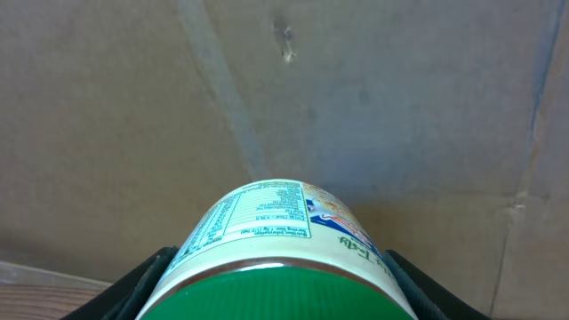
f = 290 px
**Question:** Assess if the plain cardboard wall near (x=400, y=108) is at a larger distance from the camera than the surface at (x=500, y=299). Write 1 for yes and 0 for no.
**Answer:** 0

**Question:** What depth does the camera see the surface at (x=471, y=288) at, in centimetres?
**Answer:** 20.2

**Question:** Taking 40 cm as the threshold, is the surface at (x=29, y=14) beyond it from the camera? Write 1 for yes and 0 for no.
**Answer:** 0

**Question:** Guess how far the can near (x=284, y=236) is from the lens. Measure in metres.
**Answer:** 0.071

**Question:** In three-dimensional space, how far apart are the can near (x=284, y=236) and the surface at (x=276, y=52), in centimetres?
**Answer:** 9.3

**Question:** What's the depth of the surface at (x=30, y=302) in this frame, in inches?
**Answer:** 14.6

